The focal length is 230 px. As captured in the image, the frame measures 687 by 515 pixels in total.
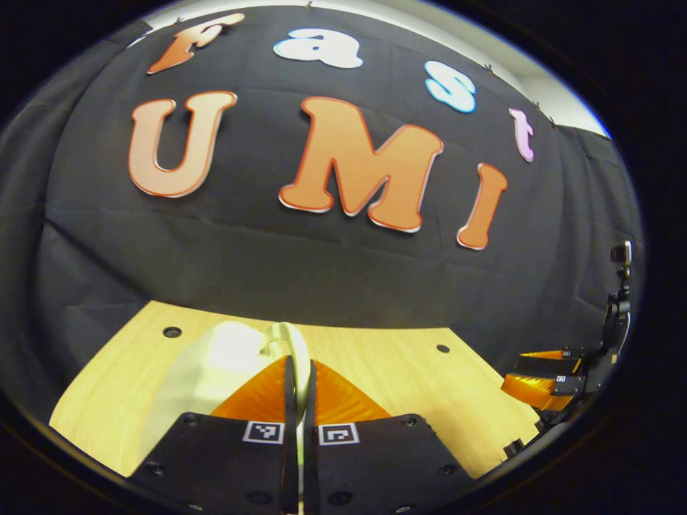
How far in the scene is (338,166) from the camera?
47.3 centimetres

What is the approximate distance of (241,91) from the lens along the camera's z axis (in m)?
0.331

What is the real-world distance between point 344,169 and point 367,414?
1.657 feet

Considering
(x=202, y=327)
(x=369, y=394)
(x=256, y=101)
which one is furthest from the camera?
(x=202, y=327)

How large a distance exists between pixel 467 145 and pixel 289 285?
2.313 ft

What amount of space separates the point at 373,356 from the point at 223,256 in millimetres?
510

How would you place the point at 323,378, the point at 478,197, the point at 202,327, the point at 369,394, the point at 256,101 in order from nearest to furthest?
1. the point at 323,378
2. the point at 256,101
3. the point at 369,394
4. the point at 202,327
5. the point at 478,197

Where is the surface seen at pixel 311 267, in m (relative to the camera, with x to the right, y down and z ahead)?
(-0.082, 0.029, 0.583)

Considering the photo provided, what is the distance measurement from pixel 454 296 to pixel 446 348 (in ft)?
0.721

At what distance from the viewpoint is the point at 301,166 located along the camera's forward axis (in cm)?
45.3

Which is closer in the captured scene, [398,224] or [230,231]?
[230,231]

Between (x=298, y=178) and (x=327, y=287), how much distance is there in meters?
0.337

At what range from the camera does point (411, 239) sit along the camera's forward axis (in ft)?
2.026

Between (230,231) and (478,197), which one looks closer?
(230,231)

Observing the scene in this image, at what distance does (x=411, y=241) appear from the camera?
62.0 cm

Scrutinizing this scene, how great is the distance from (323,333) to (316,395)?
588 millimetres

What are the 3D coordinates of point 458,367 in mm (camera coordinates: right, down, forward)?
(382, 380, 571)

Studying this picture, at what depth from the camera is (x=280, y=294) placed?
1.973 feet

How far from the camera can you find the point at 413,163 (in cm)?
51.3

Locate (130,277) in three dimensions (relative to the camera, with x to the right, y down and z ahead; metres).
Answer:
(-0.623, 0.069, 0.449)

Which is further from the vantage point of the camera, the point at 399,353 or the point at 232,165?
the point at 399,353

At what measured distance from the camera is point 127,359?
27.5 cm

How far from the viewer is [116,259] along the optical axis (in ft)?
1.333
